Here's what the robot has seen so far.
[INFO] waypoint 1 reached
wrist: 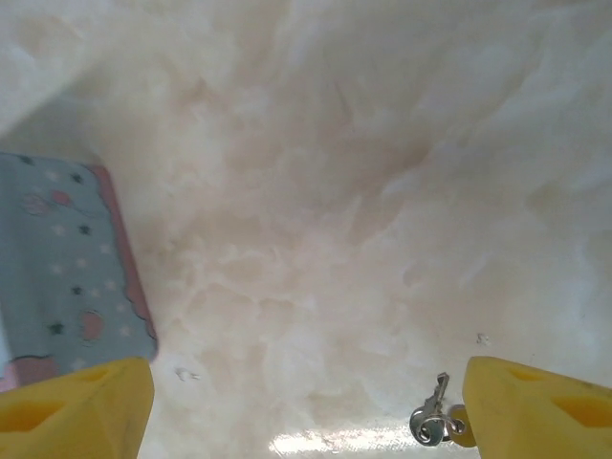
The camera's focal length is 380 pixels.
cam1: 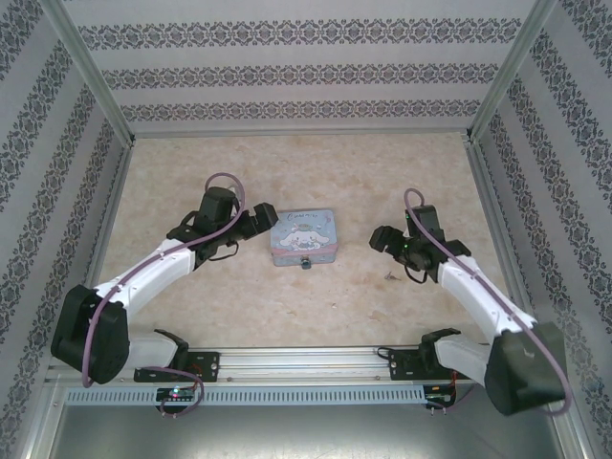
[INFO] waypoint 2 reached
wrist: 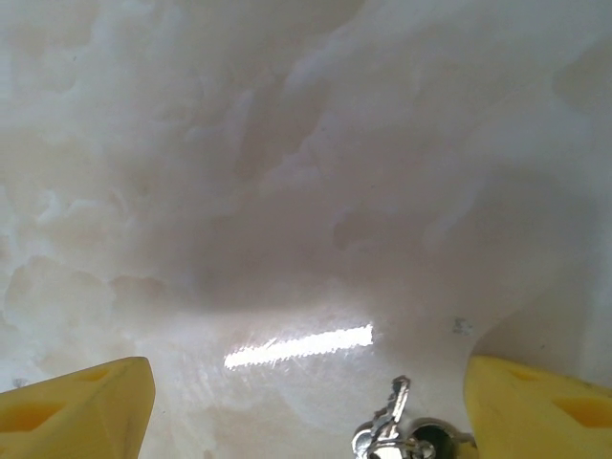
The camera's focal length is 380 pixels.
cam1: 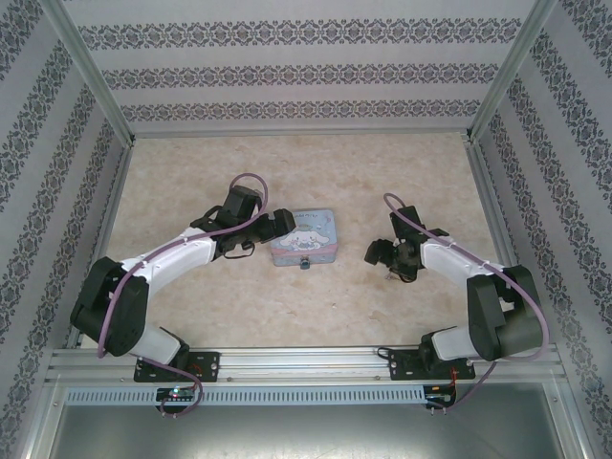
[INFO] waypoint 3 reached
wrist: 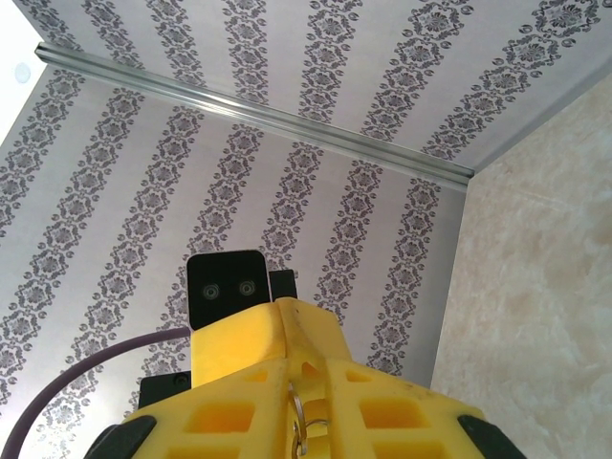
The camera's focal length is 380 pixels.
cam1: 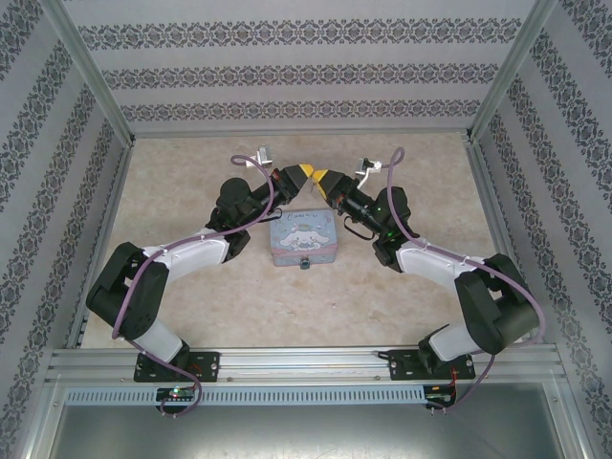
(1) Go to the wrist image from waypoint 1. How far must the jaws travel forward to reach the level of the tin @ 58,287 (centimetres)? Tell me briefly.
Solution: 7.7 centimeters in the pointing direction.
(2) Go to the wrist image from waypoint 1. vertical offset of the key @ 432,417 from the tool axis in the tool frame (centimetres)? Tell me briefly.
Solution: A correction of 6.4 centimeters down.
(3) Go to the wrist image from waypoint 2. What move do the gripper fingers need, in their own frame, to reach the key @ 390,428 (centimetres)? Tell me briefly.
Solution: Approximately 2.3 centimeters right, 2.0 centimeters down and 0.0 centimeters forward.
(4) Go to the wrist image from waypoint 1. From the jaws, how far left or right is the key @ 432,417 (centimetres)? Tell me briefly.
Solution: 5.2 centimeters right, approximately.
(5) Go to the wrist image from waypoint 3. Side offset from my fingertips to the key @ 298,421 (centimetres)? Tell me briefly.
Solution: Approximately 0.3 centimeters left.
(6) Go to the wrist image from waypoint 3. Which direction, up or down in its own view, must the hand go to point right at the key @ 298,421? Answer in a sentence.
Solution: That's a move down.
